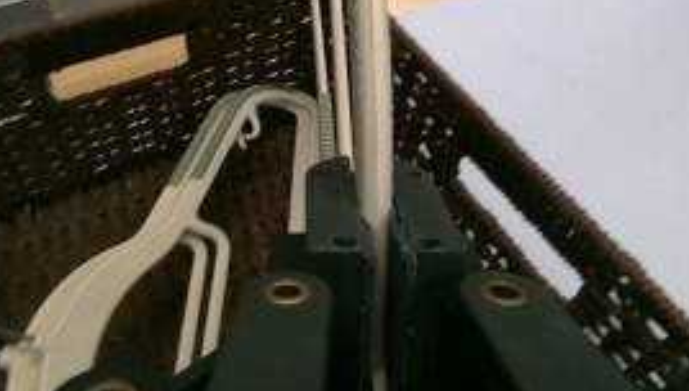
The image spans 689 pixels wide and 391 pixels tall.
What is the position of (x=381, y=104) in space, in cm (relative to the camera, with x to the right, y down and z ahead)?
(0.6, -1.5, 8.9)

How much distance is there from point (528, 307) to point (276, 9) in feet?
0.955

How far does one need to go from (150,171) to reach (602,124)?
1.072ft

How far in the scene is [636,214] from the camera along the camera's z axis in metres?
0.378

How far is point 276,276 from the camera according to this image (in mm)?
75

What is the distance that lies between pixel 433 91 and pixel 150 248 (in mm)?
151

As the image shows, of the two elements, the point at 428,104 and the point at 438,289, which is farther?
the point at 428,104

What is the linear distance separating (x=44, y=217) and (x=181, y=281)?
0.314 ft

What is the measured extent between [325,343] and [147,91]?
0.951 feet

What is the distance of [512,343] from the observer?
66mm

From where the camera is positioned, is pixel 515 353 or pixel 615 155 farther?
pixel 615 155

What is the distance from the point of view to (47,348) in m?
0.204

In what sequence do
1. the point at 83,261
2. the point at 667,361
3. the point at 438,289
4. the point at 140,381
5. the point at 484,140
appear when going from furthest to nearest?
the point at 83,261, the point at 484,140, the point at 667,361, the point at 438,289, the point at 140,381

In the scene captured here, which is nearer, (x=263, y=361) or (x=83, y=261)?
(x=263, y=361)

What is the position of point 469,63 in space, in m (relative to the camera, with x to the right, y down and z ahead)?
(0.099, -0.107, 0.453)

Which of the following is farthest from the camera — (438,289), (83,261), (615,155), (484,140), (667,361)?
(615,155)

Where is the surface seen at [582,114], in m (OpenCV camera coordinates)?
(0.178, -0.061, 0.429)

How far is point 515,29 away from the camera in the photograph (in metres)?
0.483

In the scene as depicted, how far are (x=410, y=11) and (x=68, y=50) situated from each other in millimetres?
304

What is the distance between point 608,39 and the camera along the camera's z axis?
48.6cm

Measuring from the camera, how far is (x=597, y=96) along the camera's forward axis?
0.443 m

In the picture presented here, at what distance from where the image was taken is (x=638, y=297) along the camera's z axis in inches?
8.02

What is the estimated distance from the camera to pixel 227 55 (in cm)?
33.4
